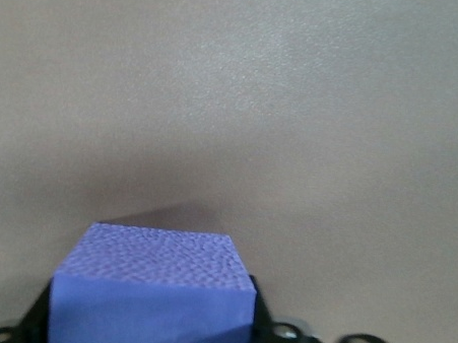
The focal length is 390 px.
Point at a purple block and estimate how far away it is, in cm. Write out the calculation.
Position in the image: (152, 304)
Edges: (51, 305), (252, 315)
Size in the image = √((252 − 51)² + (315 − 305)²) = 201 px
Actual size ≈ 5.9 cm
Distance from the camera = focal length × actual size / size in the image = 390 × 5.9 / 201 = 11.4 cm
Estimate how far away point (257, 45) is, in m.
0.17
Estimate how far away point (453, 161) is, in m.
0.17
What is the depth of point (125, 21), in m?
0.17
